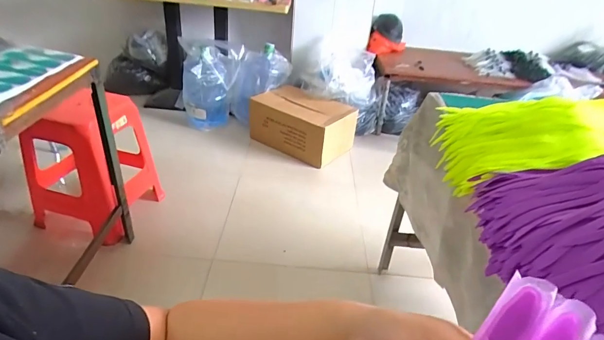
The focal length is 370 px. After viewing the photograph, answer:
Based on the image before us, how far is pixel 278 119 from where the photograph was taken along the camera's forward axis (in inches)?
89.45

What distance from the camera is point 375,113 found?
2747mm

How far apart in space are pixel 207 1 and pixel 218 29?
0.853 ft

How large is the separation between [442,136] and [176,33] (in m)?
2.079

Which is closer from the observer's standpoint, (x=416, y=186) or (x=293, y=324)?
(x=293, y=324)

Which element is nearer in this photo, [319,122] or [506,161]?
[506,161]

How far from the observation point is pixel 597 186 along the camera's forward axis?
0.512 m

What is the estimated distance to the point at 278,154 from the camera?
2338mm

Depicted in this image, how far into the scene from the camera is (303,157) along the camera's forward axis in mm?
2290

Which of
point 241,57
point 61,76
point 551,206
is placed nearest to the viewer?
point 551,206

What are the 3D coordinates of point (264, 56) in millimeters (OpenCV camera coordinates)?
(-259, -782, 2520)

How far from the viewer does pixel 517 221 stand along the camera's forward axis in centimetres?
53.4

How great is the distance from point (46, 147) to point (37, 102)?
1.470 meters

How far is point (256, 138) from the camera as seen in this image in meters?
2.503

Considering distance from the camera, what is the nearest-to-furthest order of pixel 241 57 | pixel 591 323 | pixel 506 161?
pixel 591 323, pixel 506 161, pixel 241 57

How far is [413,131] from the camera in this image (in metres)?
1.188

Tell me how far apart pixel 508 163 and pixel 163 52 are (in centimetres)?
248.0

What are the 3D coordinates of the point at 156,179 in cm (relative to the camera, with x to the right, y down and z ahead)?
(-70.7, 4.6, 177.6)

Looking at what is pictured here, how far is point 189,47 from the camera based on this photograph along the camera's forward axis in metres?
2.297

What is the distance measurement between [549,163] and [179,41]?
90.55 inches

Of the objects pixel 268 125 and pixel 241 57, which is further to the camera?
pixel 241 57

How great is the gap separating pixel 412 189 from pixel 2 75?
47.62 inches

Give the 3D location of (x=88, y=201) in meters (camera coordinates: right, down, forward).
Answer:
(-0.824, 0.121, 1.415)
